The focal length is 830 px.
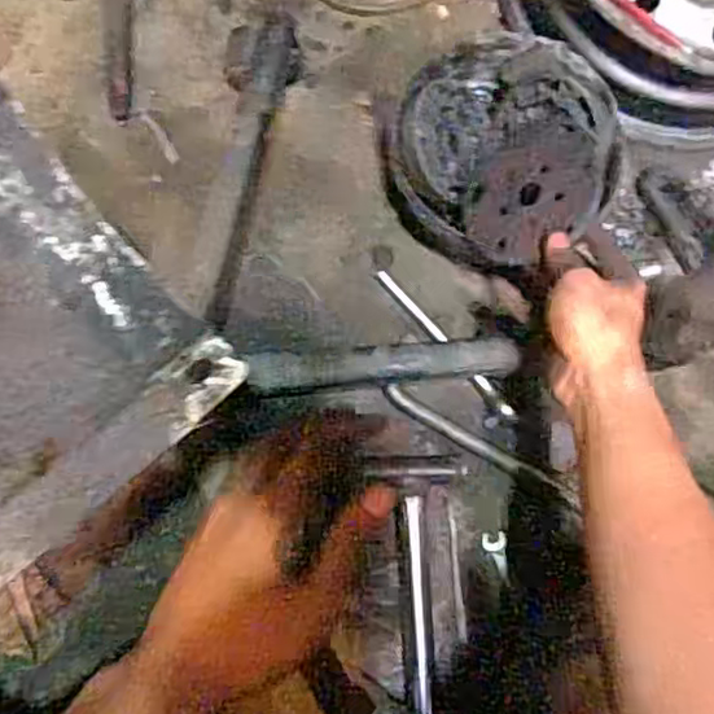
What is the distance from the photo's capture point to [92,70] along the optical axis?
0.745m

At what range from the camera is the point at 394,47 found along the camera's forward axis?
76.2 centimetres

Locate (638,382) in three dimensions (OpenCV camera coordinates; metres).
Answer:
(0.168, 0.015, 0.483)

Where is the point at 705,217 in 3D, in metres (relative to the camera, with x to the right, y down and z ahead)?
(0.314, -0.126, 0.724)

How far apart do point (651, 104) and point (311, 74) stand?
12.04 inches

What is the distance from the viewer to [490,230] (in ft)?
2.060

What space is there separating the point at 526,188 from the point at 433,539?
0.998 ft

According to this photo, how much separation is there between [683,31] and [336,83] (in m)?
0.304

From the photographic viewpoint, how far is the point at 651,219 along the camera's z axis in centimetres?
73.2

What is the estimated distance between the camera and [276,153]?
752 millimetres

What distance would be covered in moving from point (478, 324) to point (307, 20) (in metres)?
0.325

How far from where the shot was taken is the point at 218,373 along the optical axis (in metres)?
0.307

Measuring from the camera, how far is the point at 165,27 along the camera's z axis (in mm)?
756

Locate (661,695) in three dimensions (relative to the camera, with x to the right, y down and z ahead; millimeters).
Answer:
(133, 146, 354)

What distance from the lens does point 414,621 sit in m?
0.692

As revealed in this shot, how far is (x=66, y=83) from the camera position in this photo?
743mm

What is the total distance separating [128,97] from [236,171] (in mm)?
159
